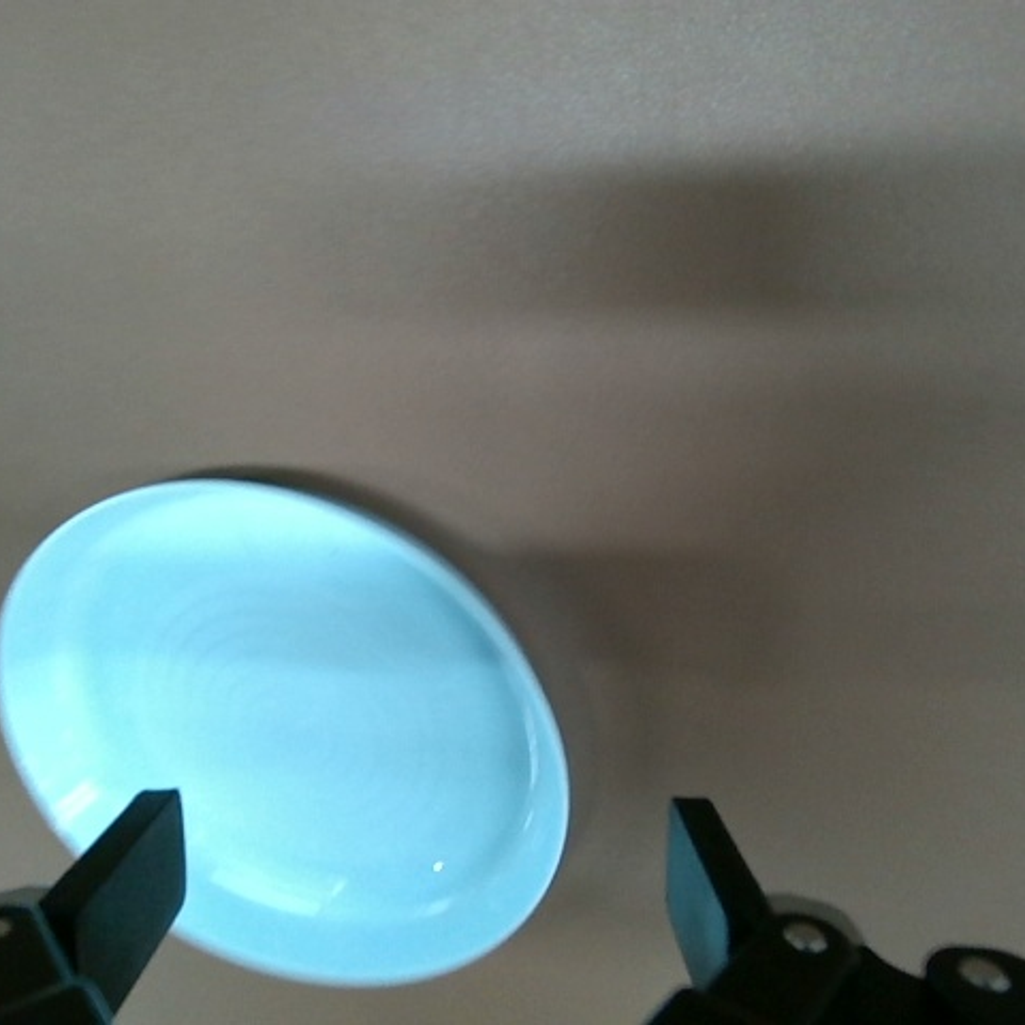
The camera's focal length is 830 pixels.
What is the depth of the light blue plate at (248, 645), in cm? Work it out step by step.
Actual size ~ 18.4 cm
Opposite edges: (48, 540), (527, 916)
Apparent size = sqrt((527 - 48)**2 + (916 - 540)**2) = 609 px
Distance = focal length * actual size / apparent size = 830 * 18.4 / 609 = 25.1 cm
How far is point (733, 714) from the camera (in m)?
0.229
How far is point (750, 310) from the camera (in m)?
0.187
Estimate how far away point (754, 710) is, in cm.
22.7
